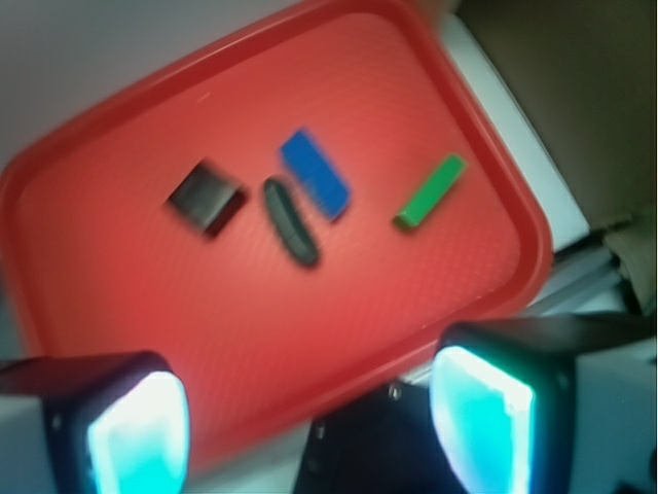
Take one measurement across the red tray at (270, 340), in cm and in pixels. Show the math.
Physical span ≈ 30.3 cm
Edge pixels: (172, 65), (348, 399)
Span in pixels = √((348 - 172)² + (399 - 65)²) = 378 px
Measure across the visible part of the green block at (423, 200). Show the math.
Physical span ≈ 6.6 cm
Edge pixels: (401, 227), (460, 158)
Span in pixels = √((460 - 401)² + (227 - 158)²) = 91 px
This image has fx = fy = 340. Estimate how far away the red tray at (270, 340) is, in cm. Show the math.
Distance from the camera = focal length × physical span / span in pixels = 340 × 30.3 / 378 = 27.3 cm
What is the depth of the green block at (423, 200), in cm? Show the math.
Distance from the camera = focal length × physical span / span in pixels = 340 × 6.6 / 91 = 24.7 cm
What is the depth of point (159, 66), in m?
0.28
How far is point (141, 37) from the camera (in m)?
0.29
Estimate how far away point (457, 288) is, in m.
0.26
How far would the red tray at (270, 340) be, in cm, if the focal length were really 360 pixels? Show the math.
Distance from the camera = focal length × physical span / span in pixels = 360 × 30.3 / 378 = 28.9 cm
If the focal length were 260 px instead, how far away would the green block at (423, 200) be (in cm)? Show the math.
Distance from the camera = focal length × physical span / span in pixels = 260 × 6.6 / 91 = 18.9 cm
